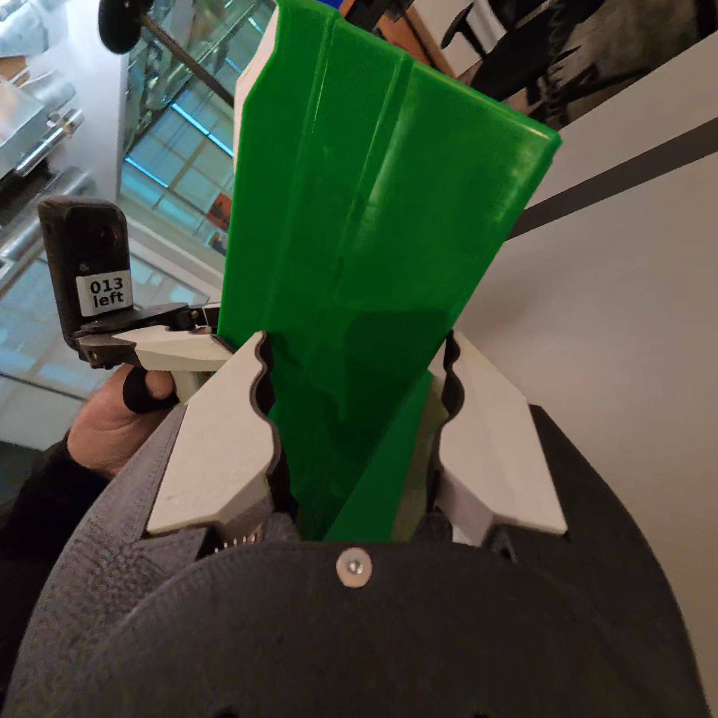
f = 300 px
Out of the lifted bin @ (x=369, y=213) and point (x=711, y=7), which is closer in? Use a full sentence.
The lifted bin @ (x=369, y=213) and point (x=711, y=7) differ in depth, and the closer of them is the lifted bin @ (x=369, y=213).
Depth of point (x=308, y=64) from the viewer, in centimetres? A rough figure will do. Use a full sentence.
The depth of point (x=308, y=64) is 10cm.
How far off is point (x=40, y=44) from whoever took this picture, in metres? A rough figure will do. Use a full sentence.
The estimated depth of point (x=40, y=44) from the camera is 2.34m.
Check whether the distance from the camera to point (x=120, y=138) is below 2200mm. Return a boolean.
false
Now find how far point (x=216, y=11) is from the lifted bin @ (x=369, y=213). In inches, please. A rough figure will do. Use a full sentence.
distance from the lifted bin @ (x=369, y=213) to point (x=216, y=11) is roughly 259in
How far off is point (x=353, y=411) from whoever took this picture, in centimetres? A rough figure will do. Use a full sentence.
The estimated depth of point (x=353, y=411) from the camera is 15cm.
